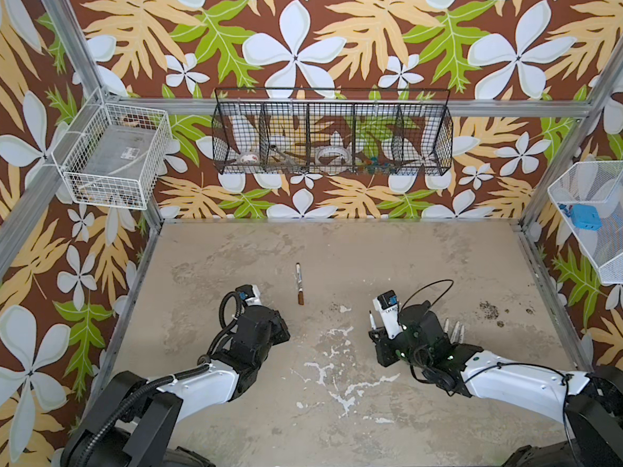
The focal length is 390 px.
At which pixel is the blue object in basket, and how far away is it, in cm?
(585, 216), 87.3 cm
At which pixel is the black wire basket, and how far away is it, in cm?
(309, 130), 98.3 cm
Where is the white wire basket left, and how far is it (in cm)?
(114, 156), 86.9 cm
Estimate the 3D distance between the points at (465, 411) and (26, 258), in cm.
94.6
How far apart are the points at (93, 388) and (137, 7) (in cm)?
85.6
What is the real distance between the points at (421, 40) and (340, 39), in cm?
17.4
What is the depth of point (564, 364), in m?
0.943
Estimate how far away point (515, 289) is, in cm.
106.9
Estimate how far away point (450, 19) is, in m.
0.807
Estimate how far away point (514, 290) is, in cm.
106.4
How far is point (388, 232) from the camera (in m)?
1.215
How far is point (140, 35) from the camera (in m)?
0.832
